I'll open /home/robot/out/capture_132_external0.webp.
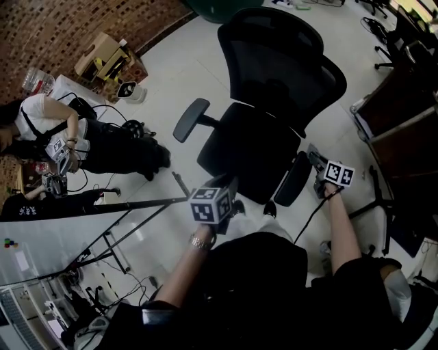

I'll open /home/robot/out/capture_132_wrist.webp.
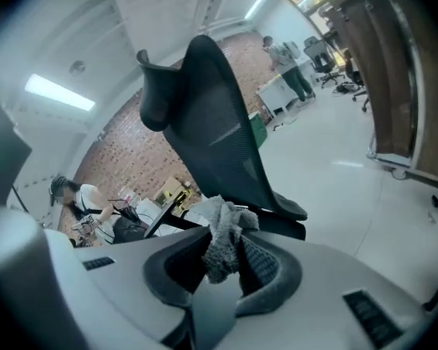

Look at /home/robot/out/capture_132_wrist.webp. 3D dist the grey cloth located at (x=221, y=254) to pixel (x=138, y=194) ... 2.6 m
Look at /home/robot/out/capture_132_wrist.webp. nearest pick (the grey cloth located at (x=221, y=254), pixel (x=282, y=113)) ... the grey cloth located at (x=221, y=254)
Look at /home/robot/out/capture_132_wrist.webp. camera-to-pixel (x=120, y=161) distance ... 1.9 m
